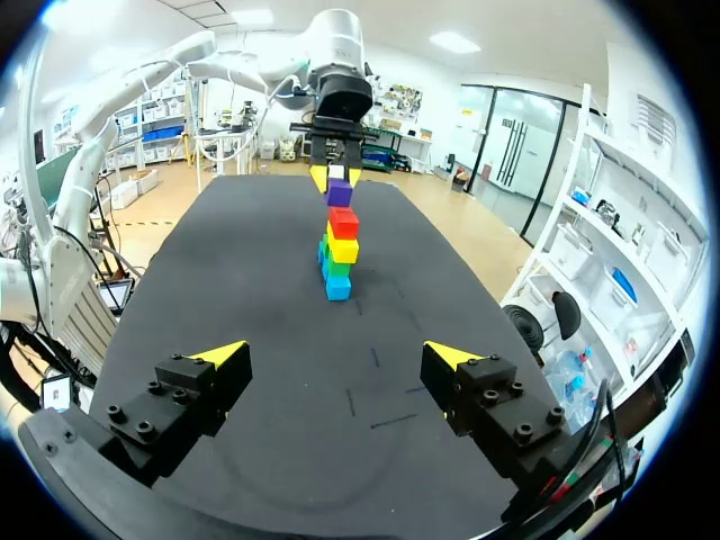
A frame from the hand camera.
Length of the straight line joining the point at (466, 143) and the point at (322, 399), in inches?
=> about 205.5 inches
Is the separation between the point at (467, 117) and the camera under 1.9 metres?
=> nope
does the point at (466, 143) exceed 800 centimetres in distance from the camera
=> nope
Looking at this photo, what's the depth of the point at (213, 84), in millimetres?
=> about 2779 millimetres
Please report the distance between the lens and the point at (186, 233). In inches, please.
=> about 17.0 inches
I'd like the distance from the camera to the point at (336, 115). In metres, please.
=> about 0.293 metres
